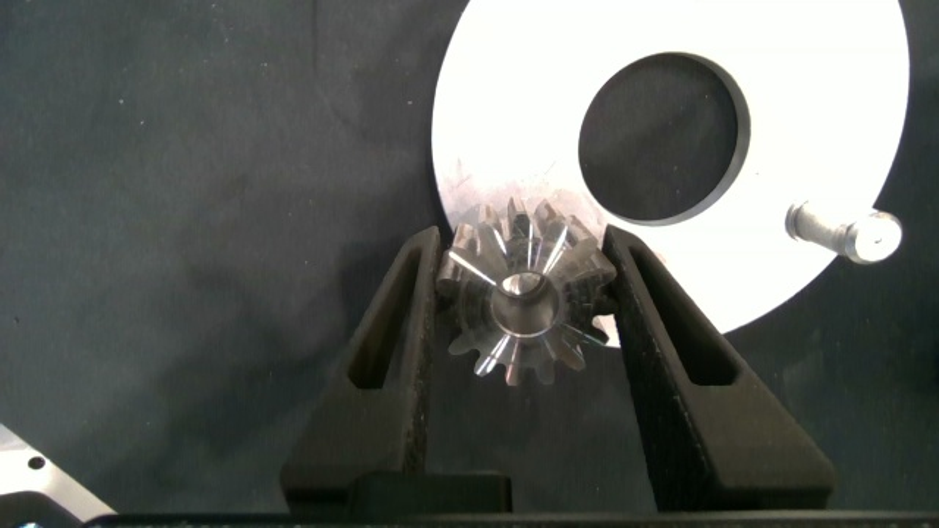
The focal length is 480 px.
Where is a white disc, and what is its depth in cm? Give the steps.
Position in the image: (807, 57)
Opposite edges: (435, 165), (891, 165)
Span in the image = 891 − 435 = 456 px
Physical span ≈ 13.6 cm
Depth = focal length × physical span ÷ span in the image = 480 × 13.6 ÷ 456 = 14.3 cm
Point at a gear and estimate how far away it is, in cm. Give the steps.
Position in the image: (525, 270)
Opposite edges: (507, 383), (538, 205)
Span in the image = √((538 − 507)² + (383 − 205)²) = 181 px
Physical span ≈ 4.2 cm
Depth = focal length × physical span ÷ span in the image = 480 × 4.2 ÷ 181 = 11.1 cm
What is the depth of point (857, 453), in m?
0.183
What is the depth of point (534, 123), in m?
0.140
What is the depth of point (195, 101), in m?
0.149
